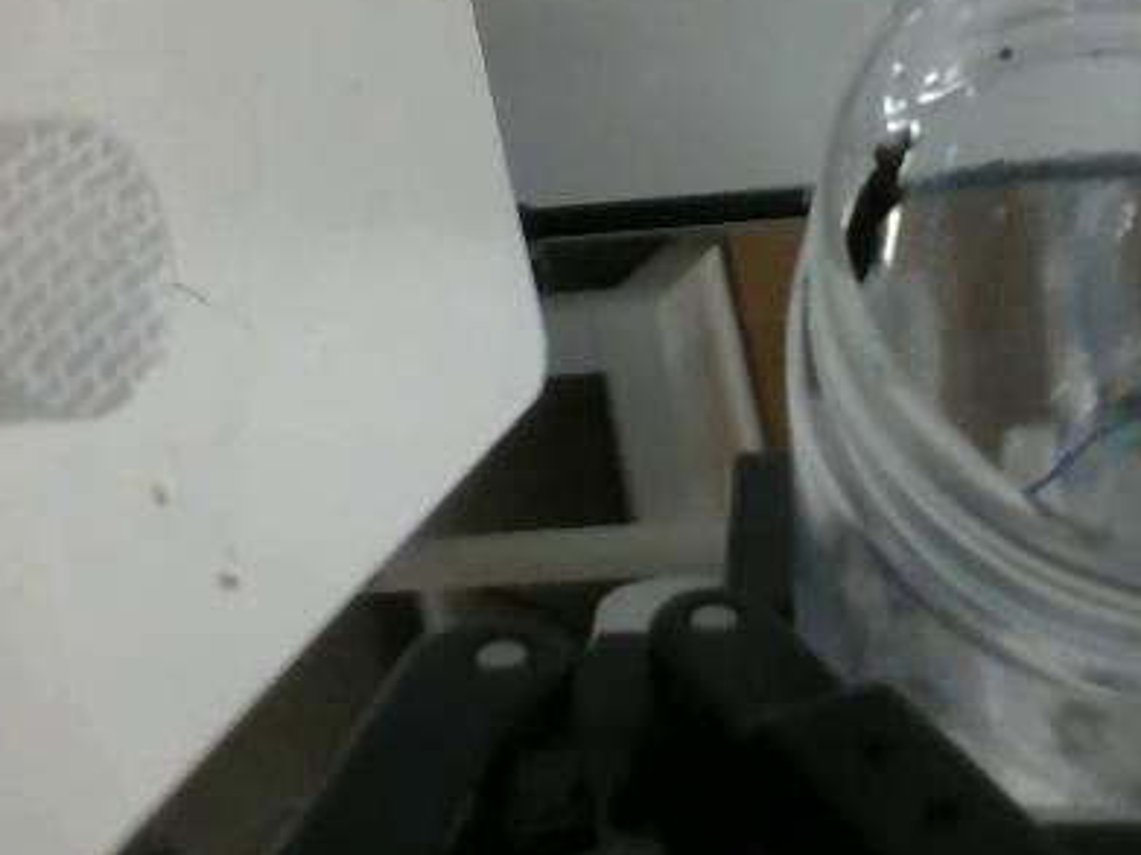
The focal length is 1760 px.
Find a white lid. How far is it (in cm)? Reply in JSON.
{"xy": [42, 255], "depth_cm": 36.6}
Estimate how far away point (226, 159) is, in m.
0.628
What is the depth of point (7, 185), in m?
0.356
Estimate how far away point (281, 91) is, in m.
0.662
